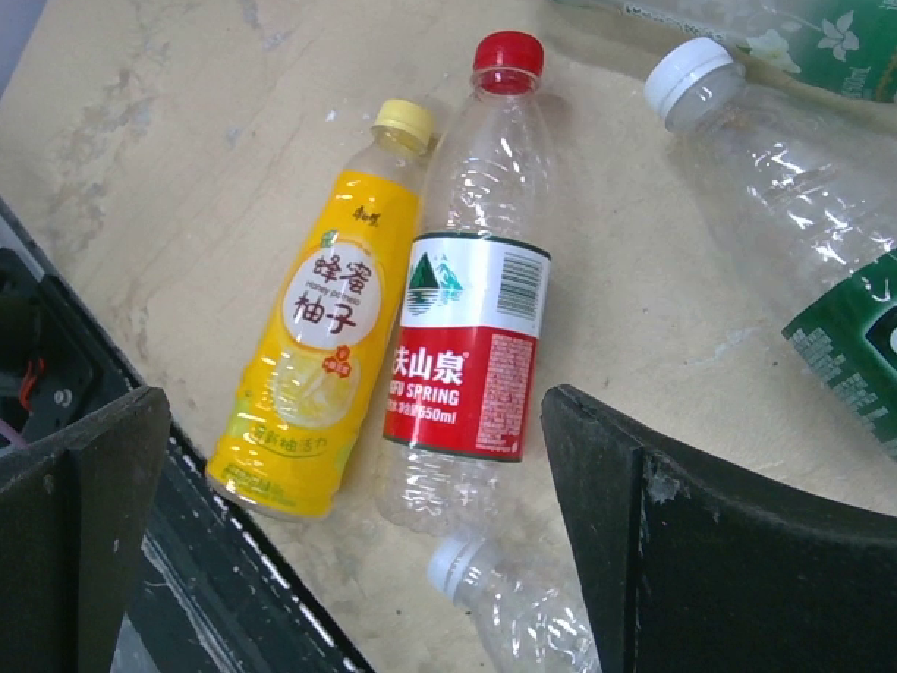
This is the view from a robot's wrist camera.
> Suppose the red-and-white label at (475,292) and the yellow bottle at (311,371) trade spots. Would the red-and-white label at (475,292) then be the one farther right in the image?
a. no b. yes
a. no
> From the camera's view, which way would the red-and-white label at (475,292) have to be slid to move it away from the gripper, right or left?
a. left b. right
b. right
